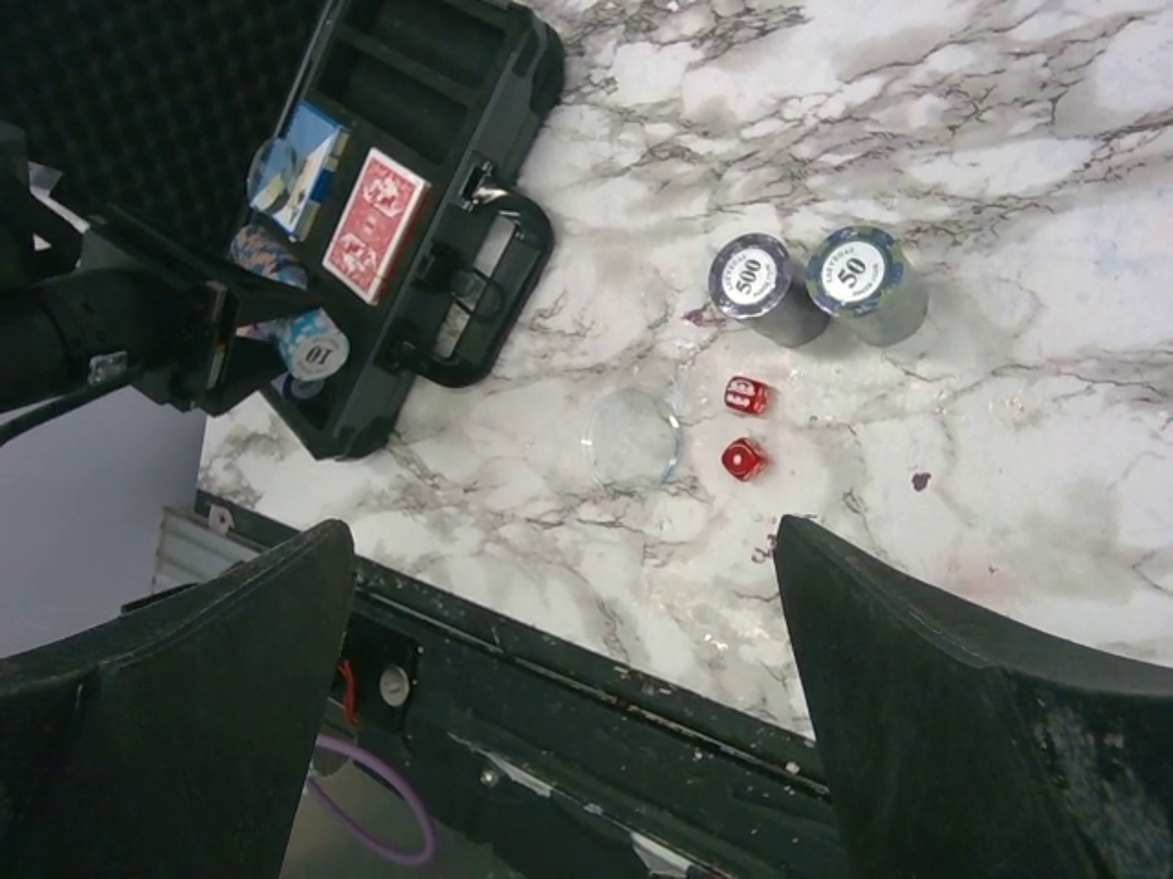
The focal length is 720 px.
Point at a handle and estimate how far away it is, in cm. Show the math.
Pixel: (523, 260)
Endpoints: (455, 387), (521, 195)
Apparent span = √((521 − 455)² + (387 − 195)²) = 203 px
Actual span ≈ 13.4 cm
Distance = focal length × actual span ÷ apparent span = 720 × 13.4 ÷ 203 = 47.5 cm
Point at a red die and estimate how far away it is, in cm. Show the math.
Pixel: (746, 394)
Endpoints: (726, 388), (767, 402)
Apparent span = √((767 − 726)² + (402 − 388)²) = 43 px
Actual span ≈ 2.3 cm
Distance = focal length × actual span ÷ apparent span = 720 × 2.3 ÷ 43 = 38.5 cm
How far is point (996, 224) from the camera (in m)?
0.331
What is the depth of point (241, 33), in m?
0.550
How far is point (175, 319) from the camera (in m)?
0.373
